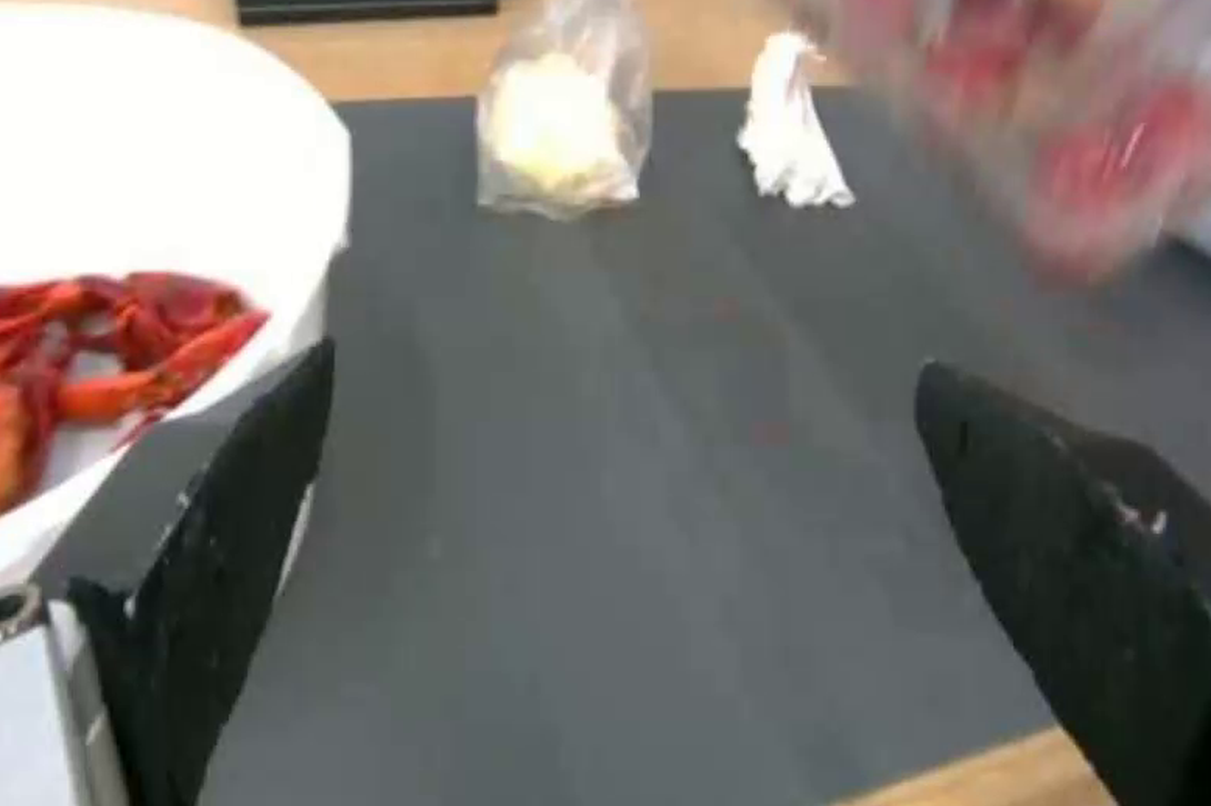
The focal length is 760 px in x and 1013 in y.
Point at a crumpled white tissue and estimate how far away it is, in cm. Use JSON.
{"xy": [793, 128], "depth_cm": 45.3}
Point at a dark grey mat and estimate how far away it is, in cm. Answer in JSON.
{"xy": [629, 447], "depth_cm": 30.3}
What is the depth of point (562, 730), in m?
0.225
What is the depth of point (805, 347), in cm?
35.8
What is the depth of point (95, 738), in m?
0.073
